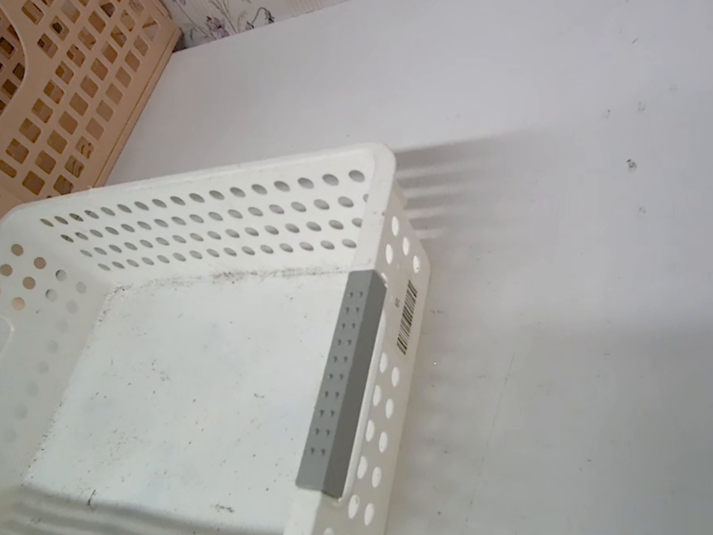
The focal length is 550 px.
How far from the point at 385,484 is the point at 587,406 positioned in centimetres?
9.7

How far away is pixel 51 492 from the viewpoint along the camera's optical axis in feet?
1.170

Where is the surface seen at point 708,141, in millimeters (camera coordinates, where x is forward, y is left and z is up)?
(270, -182, 60)

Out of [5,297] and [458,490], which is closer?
[458,490]

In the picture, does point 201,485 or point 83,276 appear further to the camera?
point 83,276

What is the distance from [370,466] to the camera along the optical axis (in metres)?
0.237

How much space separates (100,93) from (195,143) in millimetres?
117

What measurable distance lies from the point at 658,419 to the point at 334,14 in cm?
42.5

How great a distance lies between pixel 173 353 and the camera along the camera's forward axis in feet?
1.213

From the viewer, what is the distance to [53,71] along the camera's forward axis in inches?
19.98

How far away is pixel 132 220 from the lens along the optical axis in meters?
0.365

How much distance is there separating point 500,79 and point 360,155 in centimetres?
15.2

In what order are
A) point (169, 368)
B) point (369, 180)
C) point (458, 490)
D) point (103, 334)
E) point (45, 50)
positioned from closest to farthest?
point (458, 490) < point (369, 180) < point (169, 368) < point (103, 334) < point (45, 50)

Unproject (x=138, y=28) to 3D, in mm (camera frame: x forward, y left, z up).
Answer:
(587, 212, 219)

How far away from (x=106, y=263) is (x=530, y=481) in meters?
0.329

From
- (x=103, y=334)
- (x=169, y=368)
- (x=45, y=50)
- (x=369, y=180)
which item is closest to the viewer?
(x=369, y=180)

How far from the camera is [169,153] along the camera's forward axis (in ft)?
1.689

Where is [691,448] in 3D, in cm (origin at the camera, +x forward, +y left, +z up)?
(20.2, -13.5, -6.8)

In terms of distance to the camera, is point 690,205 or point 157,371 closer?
point 690,205

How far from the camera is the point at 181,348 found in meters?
0.369

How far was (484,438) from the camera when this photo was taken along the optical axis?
0.798 feet

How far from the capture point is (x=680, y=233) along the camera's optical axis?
25.1 centimetres

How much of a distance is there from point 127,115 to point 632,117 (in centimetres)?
46.6
